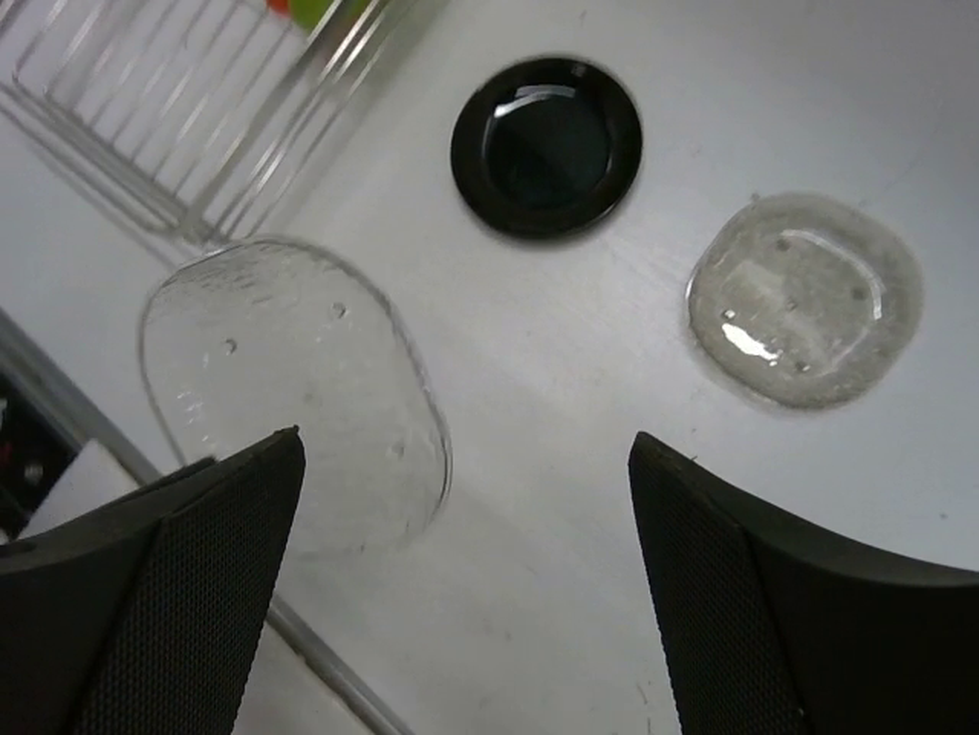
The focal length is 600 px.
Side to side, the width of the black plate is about 14.9 centimeters.
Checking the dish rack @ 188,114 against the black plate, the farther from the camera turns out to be the dish rack.
